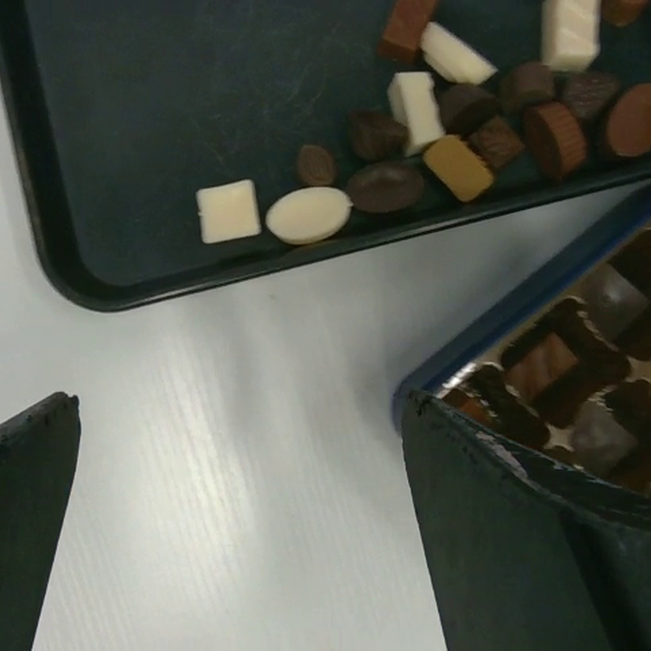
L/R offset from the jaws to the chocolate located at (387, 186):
right: 7.0 cm
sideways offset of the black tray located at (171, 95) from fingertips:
left: 3.6 cm
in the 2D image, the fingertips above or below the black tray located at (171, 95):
below
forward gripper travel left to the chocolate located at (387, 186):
14.9 cm
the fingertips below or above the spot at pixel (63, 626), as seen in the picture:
above
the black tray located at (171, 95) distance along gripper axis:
21.1 cm
